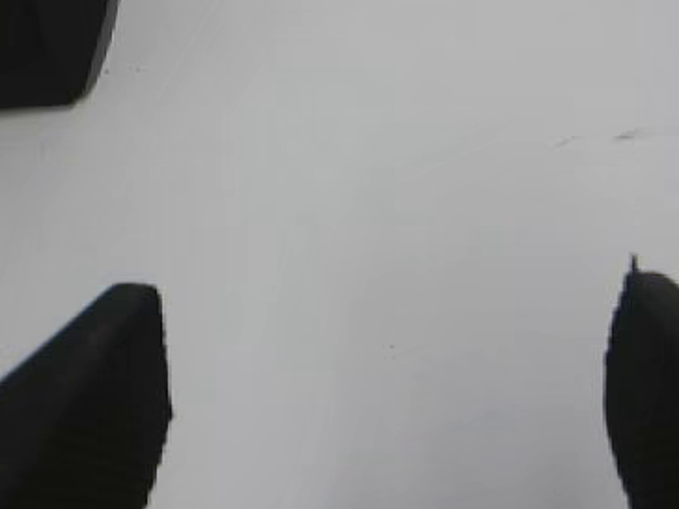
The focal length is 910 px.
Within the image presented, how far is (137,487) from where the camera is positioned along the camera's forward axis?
11.4 cm

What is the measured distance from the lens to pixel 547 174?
0.376 m

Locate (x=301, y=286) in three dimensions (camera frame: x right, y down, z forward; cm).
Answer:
(-1.5, 1.2, 36.0)

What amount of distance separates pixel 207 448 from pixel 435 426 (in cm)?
8.0

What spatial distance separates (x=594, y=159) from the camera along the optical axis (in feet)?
1.241

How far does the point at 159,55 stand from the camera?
423mm

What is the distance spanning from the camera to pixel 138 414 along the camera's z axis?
0.112m

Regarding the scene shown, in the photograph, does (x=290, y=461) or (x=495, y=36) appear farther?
(x=495, y=36)

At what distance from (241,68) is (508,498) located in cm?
22.0

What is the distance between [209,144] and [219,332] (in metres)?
0.089

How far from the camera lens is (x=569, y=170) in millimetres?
376

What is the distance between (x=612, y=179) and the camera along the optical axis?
1.222 ft

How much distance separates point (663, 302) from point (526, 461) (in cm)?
22.6

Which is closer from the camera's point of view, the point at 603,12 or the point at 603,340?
the point at 603,340

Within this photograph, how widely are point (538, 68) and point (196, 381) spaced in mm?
201

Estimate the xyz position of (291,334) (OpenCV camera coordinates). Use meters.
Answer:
(-0.018, 0.030, 0.351)

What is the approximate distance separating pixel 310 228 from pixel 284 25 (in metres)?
0.113

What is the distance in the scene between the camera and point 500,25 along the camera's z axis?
1.370 feet

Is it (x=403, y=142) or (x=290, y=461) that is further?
(x=403, y=142)

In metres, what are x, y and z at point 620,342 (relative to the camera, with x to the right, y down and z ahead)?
(0.035, 0.011, 0.115)

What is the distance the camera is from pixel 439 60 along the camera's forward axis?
41.0 centimetres
